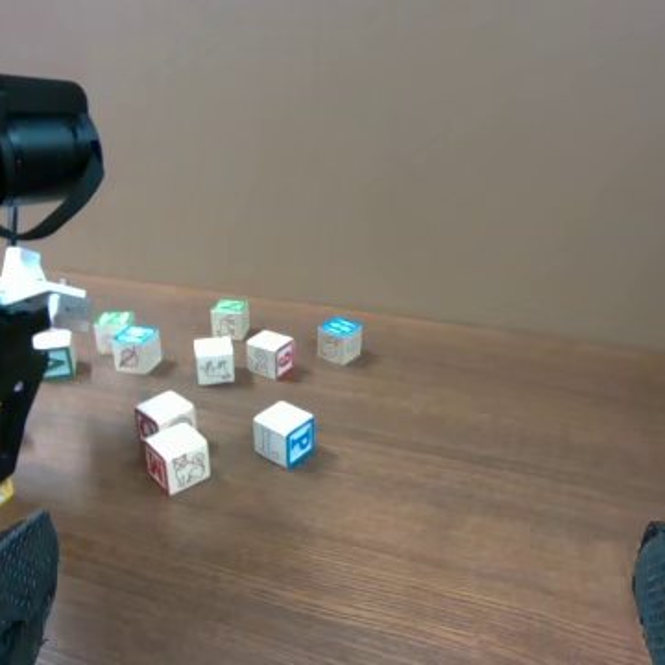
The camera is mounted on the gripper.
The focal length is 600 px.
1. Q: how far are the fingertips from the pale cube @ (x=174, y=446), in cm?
30.0 centimeters
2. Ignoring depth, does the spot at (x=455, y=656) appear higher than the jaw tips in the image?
no
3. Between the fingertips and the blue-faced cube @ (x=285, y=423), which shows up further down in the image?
the fingertips
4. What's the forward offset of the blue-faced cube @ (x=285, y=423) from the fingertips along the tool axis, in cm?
26.5 centimeters
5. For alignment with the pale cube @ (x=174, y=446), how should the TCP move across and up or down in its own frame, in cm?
left 10.9 centimeters and down 14.9 centimeters
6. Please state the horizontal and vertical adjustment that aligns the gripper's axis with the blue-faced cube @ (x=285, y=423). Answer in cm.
left 4.3 centimeters and down 15.1 centimeters
